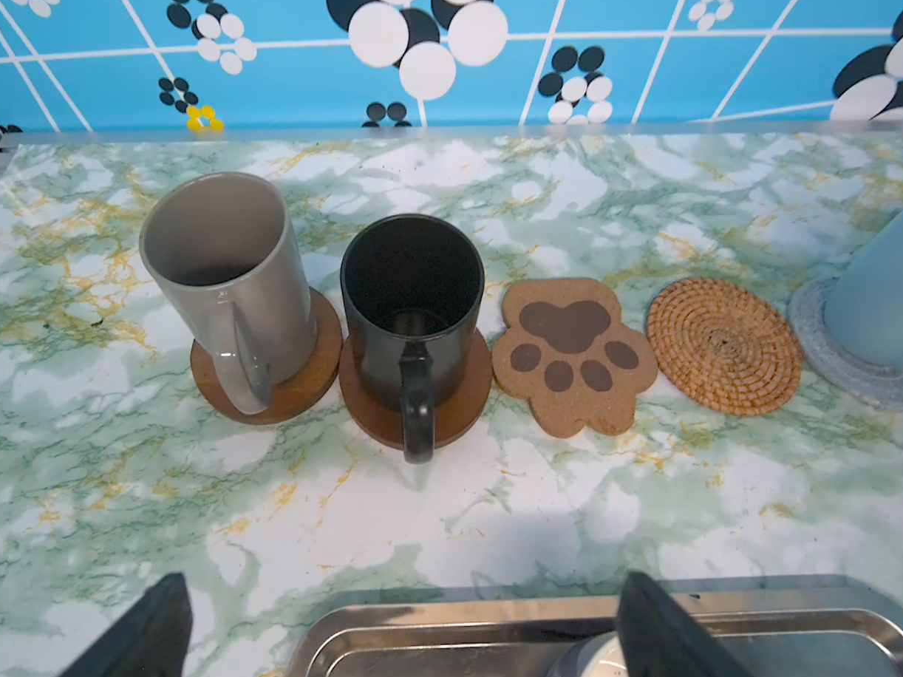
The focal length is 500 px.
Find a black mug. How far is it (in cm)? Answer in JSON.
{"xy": [411, 269], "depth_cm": 32.4}
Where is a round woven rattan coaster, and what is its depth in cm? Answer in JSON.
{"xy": [721, 340], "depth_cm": 36.8}
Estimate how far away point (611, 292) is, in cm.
39.0
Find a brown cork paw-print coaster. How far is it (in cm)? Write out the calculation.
Pixel: (573, 361)
Opposite edges: (492, 362), (651, 353)
Apparent span = sqrt((651 - 492)^2 + (362 - 353)^2) = 159 px
Physical span: about 11.5 cm
Distance = focal length * physical span / apparent span = 500 * 11.5 / 159 = 36.2 cm
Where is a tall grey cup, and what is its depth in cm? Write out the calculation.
Pixel: (219, 247)
Opposite edges: (183, 184), (300, 368)
Apparent span = sqrt((300 - 183)^2 + (368 - 184)^2) = 218 px
Physical span: about 13.1 cm
Distance = focal length * physical span / apparent span = 500 * 13.1 / 218 = 30.0 cm
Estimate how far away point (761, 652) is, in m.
0.273
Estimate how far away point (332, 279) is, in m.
0.409
